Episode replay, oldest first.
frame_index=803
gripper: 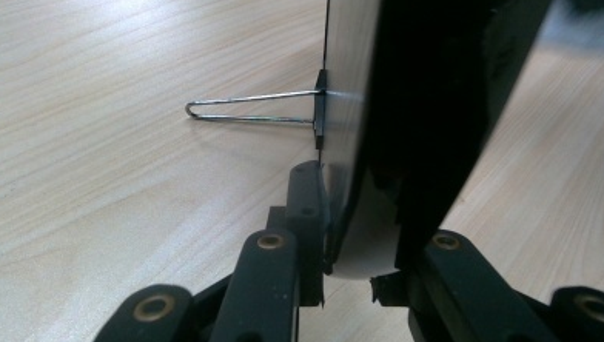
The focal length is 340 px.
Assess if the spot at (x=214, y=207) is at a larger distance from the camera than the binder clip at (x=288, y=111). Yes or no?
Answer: no
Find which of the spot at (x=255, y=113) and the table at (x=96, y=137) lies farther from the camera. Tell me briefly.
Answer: The spot at (x=255, y=113) sits farther back.
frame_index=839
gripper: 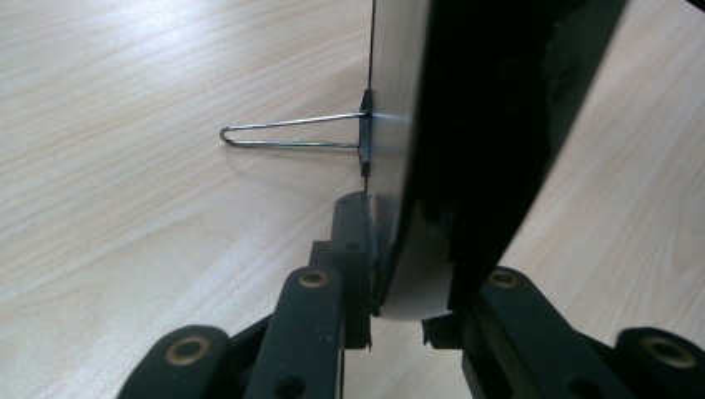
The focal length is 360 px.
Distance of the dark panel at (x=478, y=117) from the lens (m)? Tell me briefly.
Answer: It's about 0.041m away.
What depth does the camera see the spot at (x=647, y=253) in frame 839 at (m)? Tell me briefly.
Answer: I'd estimate 0.208m.
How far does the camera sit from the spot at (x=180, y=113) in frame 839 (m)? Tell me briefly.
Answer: 0.186m from the camera.
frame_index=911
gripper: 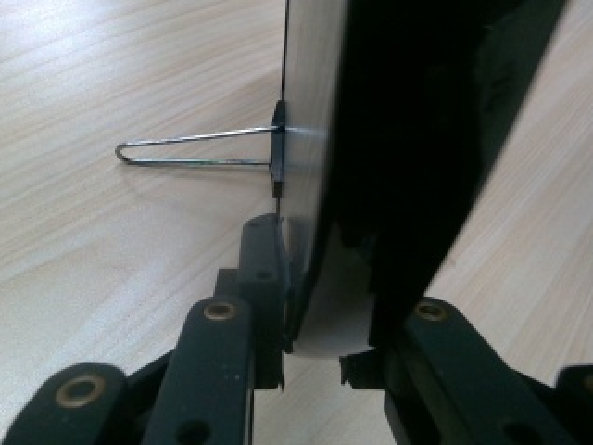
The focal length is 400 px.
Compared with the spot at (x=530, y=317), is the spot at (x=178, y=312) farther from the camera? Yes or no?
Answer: no
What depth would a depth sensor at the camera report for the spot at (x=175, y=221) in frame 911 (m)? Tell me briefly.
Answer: It's 0.170m away.
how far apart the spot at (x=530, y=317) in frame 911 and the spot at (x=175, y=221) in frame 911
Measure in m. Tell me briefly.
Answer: It comes to 0.171m.
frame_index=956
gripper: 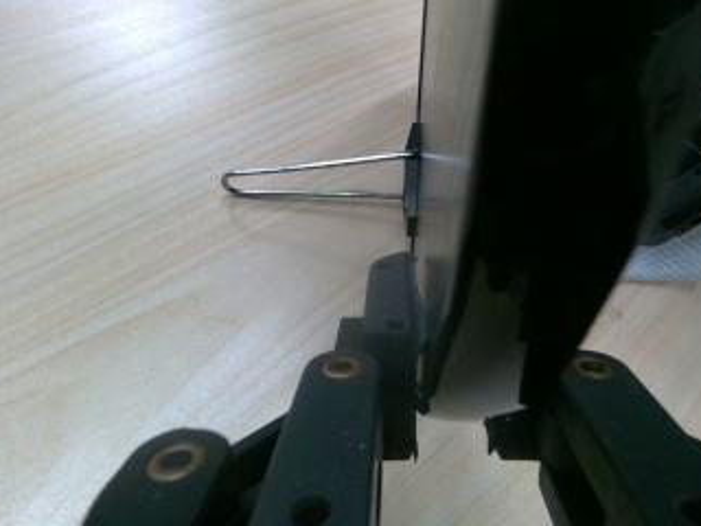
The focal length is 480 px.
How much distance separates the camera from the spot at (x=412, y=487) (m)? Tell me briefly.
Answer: That's 0.145m.
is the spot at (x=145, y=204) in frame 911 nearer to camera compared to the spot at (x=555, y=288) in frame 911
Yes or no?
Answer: yes
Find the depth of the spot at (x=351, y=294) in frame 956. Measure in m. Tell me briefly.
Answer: 0.175m or so.
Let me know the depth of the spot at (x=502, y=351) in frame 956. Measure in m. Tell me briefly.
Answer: Approximately 0.061m.
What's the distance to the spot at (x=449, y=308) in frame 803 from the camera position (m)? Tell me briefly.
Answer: 0.058m, roughly.
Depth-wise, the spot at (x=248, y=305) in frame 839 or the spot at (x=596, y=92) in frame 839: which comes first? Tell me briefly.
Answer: the spot at (x=248, y=305) in frame 839
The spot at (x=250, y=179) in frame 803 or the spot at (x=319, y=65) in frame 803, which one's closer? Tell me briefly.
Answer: The spot at (x=250, y=179) in frame 803 is closer to the camera.
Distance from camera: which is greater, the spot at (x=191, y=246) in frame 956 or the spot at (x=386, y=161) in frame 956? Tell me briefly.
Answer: It's the spot at (x=386, y=161) in frame 956.
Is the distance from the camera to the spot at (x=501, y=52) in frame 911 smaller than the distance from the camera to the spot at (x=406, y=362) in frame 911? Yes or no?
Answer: yes
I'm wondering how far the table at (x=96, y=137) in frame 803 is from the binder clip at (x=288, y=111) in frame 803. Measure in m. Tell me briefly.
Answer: Looks like 0.102m.
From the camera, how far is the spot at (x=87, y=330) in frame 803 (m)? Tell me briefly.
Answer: About 0.130m from the camera.
